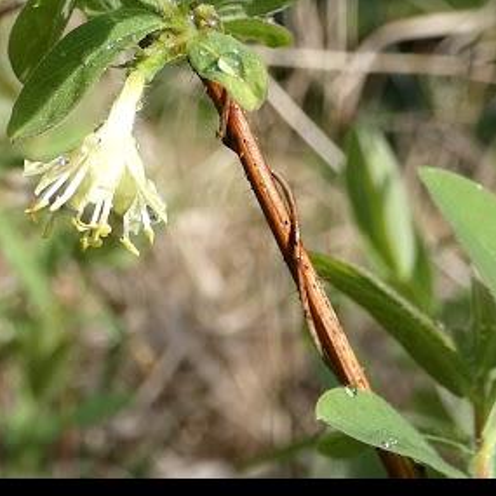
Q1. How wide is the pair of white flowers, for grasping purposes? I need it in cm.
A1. 1.6 centimeters

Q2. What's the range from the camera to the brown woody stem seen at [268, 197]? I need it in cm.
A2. 21.3 centimeters

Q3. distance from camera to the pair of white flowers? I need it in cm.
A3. 21.6 centimeters

